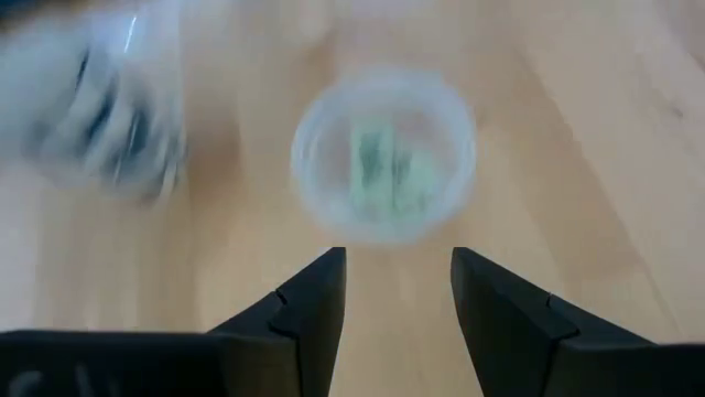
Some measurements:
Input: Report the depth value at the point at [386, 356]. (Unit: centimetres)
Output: Approx. 21.8 cm
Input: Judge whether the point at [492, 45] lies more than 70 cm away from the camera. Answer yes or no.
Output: No
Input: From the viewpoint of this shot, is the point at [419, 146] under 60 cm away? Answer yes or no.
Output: Yes
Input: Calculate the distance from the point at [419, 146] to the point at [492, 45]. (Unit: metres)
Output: Approx. 0.112 m
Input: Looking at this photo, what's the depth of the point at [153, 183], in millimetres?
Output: Approx. 267 mm
